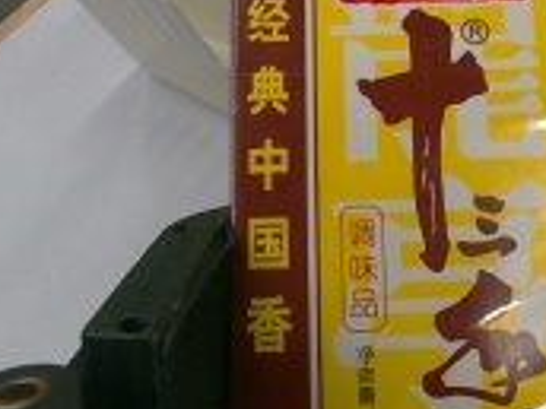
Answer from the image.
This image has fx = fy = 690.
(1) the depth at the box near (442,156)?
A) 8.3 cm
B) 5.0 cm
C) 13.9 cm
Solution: A) 8.3 cm
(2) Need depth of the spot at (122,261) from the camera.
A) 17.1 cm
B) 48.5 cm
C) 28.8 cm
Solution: C) 28.8 cm
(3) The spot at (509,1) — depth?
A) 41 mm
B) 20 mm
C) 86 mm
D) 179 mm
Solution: C) 86 mm
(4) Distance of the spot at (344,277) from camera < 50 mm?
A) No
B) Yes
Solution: A) No
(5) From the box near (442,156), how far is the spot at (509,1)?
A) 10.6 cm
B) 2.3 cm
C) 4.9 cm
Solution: B) 2.3 cm
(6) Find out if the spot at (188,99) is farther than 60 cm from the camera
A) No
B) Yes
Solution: A) No
